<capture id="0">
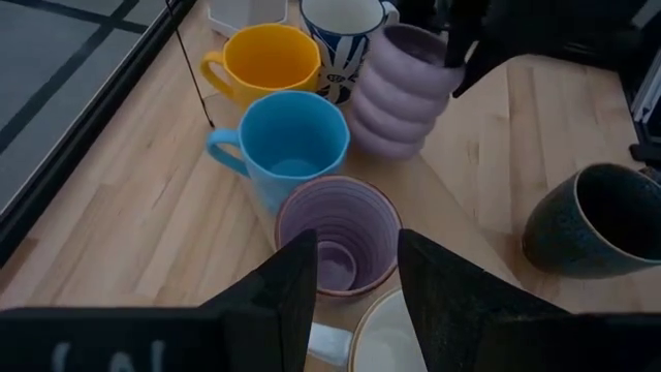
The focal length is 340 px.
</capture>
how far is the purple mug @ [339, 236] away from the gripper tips ~7.7 inches
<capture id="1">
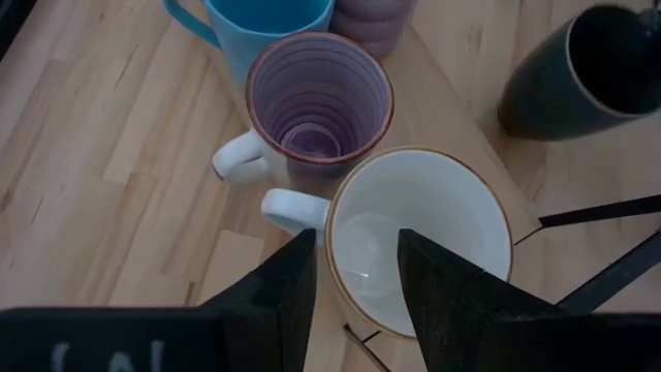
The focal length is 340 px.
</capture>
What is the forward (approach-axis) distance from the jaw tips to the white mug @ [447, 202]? ~3.2 inches
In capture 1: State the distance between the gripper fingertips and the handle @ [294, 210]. ~2.9 inches
